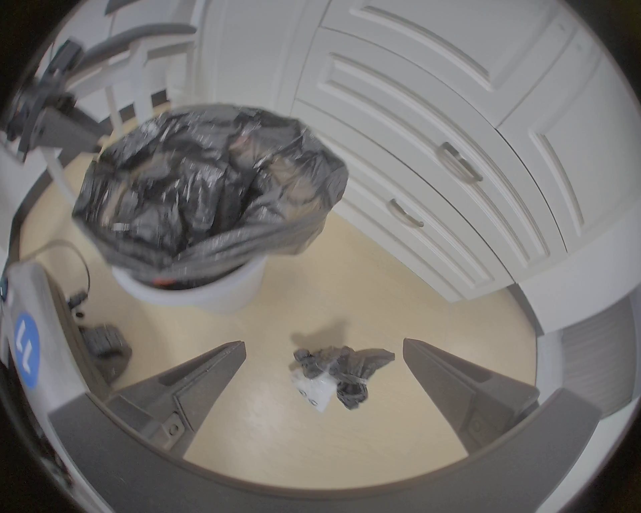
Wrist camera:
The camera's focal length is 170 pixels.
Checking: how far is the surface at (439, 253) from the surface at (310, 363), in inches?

About 17.6 inches

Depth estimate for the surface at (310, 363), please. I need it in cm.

About 27.4 centimeters

